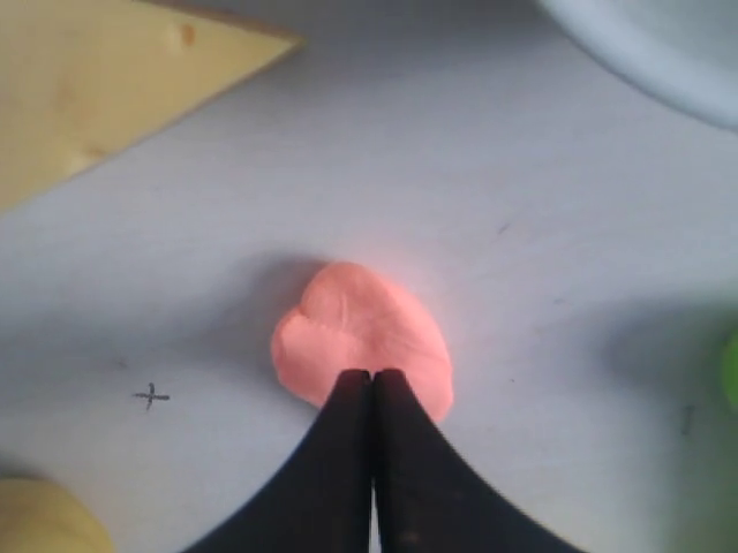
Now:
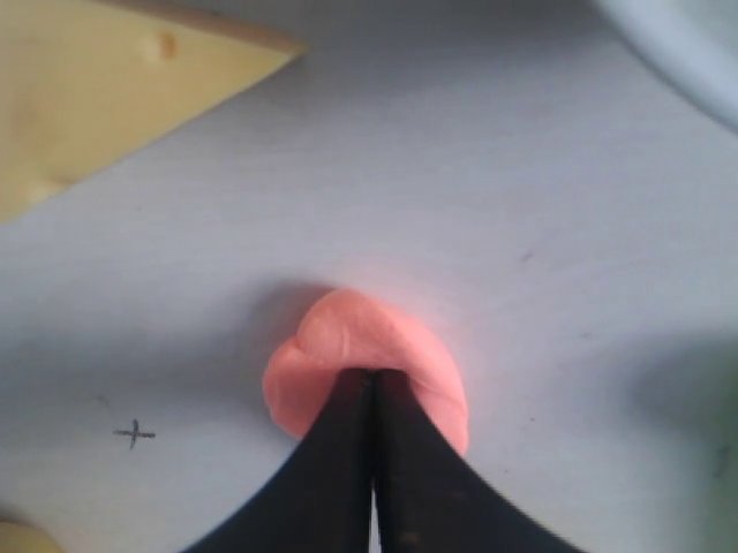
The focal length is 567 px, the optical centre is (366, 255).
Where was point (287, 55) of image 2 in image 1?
[288, 44]
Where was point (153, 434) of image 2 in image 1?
[168, 397]
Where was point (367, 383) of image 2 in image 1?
on the gripper
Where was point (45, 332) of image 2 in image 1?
[71, 300]
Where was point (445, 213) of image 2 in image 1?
[429, 190]
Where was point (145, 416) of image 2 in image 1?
[160, 380]
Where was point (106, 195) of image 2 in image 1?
[128, 174]
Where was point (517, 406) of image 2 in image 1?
[497, 368]
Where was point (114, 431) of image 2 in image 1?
[132, 394]
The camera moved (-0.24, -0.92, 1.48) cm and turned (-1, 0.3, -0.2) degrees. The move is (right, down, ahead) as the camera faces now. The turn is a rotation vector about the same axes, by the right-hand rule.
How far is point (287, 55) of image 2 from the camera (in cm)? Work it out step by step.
Same point in image 1: (288, 44)
Lens distortion: small
With the camera's turn undone = (288, 44) rotated by (1, -0.3, 0.2) degrees = (285, 32)
Disparity in y = 32 - 55 = -23 px
Pixels from centre = 32 - 255 = -223 px
Depth = (focal length * move down - pixels from centre * move ahead) / disparity = (567 * (-0.92) - (-223) * 1.48) / (-23) = (-521.64 - (-330.04)) / (-23) = -191.6 / (-23) = 8.3 cm
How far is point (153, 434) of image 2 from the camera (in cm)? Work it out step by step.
Same point in image 1: (168, 397)
Lens distortion: small
With the camera's turn undone = (168, 397) rotated by (1, -0.3, 0.2) degrees = (165, 386)
Disparity in y = 386 - 434 = -48 px
Pixels from centre = 386 - 255 = 131 px
Depth = (focal length * move down - pixels from centre * move ahead) / disparity = (567 * (-0.92) - 131 * 1.48) / (-48) = (-521.64 - 193.88) / (-48) = -715.52 / (-48) = 14.9 cm
